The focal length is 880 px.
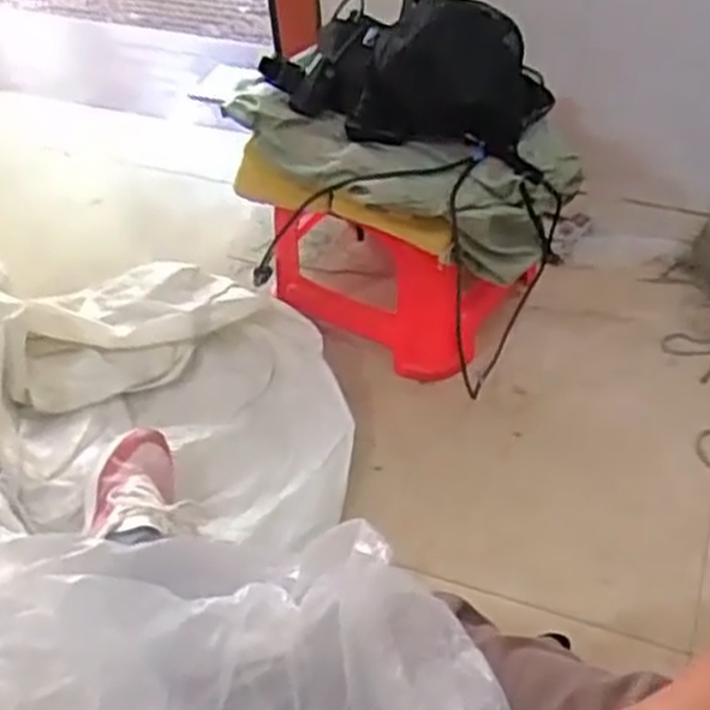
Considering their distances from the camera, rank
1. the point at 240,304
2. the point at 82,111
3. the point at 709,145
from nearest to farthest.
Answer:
the point at 240,304, the point at 709,145, the point at 82,111

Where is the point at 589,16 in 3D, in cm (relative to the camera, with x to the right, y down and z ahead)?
(33.1, -47.9, 122.8)

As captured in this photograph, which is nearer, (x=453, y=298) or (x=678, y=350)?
(x=453, y=298)

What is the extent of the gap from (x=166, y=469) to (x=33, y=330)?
310mm

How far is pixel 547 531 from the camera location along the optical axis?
38.86 inches

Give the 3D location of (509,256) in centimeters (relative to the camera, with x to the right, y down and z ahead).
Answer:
(18.4, -11.7, 103.2)

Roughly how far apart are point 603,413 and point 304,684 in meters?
0.660

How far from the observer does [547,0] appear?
3.882ft

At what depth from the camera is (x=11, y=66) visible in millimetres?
1880

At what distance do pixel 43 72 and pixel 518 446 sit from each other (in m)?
1.307

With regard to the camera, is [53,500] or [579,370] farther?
[579,370]

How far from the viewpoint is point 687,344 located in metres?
1.222

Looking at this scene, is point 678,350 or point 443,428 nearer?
point 443,428

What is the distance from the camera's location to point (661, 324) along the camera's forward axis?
4.115ft

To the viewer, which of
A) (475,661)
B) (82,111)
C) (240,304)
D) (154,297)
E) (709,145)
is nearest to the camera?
(475,661)

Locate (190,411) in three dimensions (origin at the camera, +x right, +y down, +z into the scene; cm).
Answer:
(-21.0, 7.3, 114.3)

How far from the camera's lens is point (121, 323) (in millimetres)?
1203

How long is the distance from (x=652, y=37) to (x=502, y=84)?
1.287 feet

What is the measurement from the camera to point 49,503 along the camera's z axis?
39.33 inches

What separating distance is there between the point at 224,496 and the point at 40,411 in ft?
0.895

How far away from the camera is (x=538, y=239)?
1.050 metres

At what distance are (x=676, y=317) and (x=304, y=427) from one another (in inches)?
23.07

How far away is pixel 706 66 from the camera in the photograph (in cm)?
131.7
